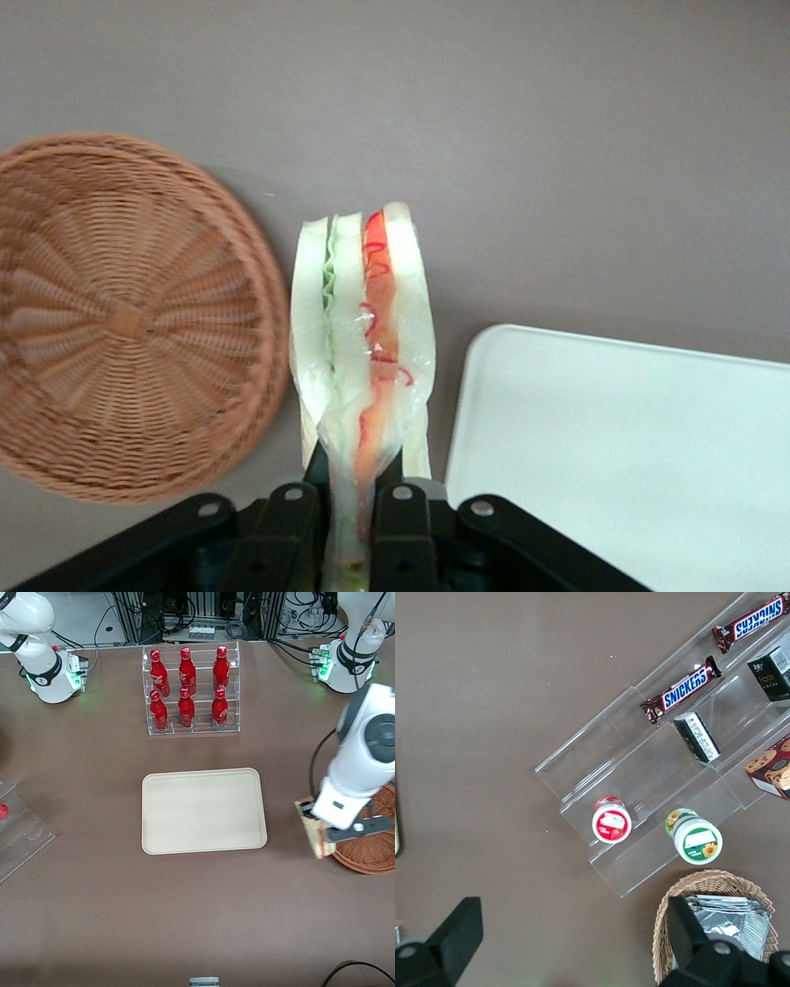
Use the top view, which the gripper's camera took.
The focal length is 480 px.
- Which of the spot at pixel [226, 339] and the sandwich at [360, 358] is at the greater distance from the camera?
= spot at pixel [226, 339]
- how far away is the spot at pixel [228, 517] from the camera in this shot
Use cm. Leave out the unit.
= 10.7
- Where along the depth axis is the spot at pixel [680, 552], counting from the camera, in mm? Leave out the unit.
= 445
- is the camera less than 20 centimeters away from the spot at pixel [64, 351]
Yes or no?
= no
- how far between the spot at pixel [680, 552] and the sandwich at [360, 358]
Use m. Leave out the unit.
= 0.455
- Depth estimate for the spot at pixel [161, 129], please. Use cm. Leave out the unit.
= 39.5
